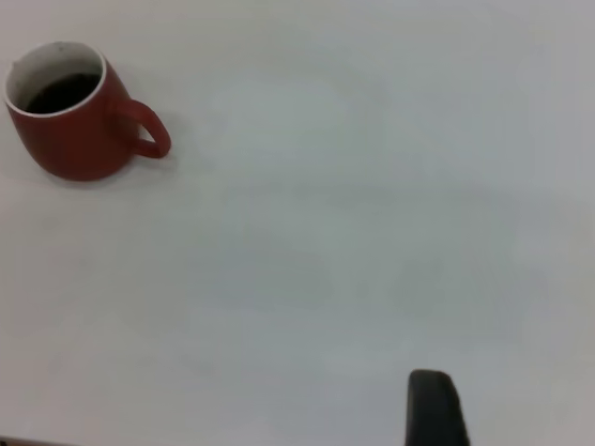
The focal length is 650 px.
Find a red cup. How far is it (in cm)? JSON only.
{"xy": [82, 142], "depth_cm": 52.6}
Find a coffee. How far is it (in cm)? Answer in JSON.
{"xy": [73, 89], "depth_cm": 55.2}
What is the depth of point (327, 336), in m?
0.499
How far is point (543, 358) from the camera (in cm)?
49.1
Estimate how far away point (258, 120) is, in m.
0.605
